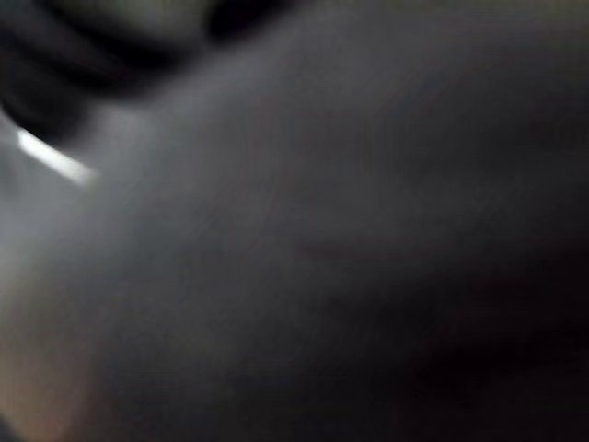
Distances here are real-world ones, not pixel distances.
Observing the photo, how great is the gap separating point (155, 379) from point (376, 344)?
0.152 feet

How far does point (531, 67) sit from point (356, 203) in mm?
39

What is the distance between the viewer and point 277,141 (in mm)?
63

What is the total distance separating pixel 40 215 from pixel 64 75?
0.04m

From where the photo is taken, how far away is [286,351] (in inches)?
2.16

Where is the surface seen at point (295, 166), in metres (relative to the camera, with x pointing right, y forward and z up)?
(-0.003, 0.062, 0.015)

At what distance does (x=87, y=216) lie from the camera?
0.07 meters

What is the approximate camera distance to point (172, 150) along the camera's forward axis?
7.1 centimetres

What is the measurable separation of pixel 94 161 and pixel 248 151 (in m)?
0.05

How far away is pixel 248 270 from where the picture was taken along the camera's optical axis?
0.204ft

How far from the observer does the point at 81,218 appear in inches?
2.96

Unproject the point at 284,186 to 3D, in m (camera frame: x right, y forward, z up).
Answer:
(-0.005, 0.063, 0.010)

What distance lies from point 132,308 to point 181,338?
0.052ft

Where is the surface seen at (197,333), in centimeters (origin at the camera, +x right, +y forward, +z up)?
(-2.4, 6.0, -2.2)

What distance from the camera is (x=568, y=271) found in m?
0.06

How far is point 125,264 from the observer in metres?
0.07

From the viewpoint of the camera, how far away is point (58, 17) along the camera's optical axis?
6.1cm
